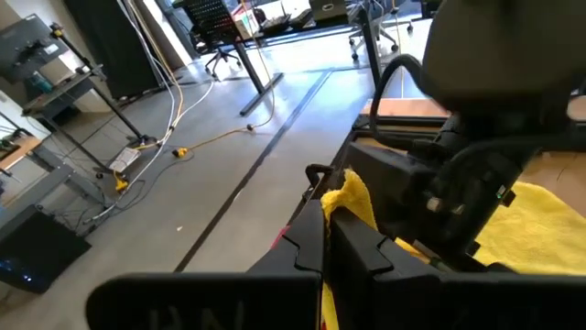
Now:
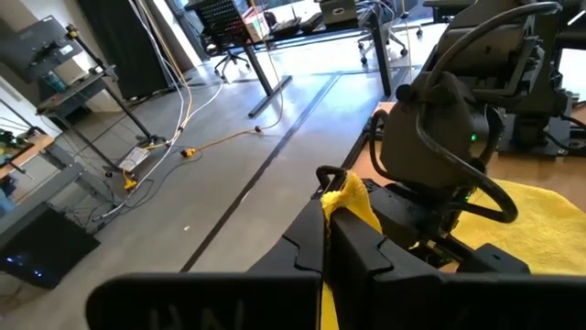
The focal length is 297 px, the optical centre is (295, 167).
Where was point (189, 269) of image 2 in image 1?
[182, 269]
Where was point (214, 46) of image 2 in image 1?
[204, 44]
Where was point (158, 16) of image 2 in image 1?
[147, 14]
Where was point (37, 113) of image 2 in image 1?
[23, 114]
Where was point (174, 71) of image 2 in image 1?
[164, 69]
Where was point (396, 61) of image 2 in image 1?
[386, 57]
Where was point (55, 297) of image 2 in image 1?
[46, 301]
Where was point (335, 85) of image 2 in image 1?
[327, 82]
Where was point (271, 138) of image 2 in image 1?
[263, 137]
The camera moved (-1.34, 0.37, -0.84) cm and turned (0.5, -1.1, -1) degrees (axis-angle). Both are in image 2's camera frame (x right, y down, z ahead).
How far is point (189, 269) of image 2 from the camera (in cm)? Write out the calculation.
Match in image 1: (182, 269)
Lens distortion: small
With the camera's turn undone = (182, 269) rotated by (-0.5, 1.1, 1) degrees = (186, 269)
Shift in x = 186 - 189 = -3 px, too small to triangulate
Estimated depth ~ 196.7 cm
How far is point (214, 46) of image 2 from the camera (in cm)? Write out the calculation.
Match in image 1: (204, 44)
Lens distortion: small
With the camera's turn undone = (204, 44) rotated by (-0.5, 1.1, 1) degrees = (213, 46)
Shift in x = 213 - 214 = -1 px, too small to triangulate
Estimated depth ~ 263.7 cm
